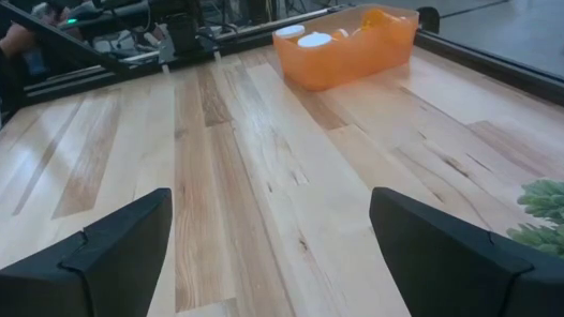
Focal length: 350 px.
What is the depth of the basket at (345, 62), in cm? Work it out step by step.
Real size ≈ 20.1 cm
Edge pixels: (282, 66), (418, 22)
Apparent size = √((418 − 282)² + (66 − 22)²) = 143 px
Depth = focal length × real size / apparent size = 350 × 20.1 / 143 = 49.2 cm
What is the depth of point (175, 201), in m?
0.346
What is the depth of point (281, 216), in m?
0.300
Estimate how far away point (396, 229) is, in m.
0.090
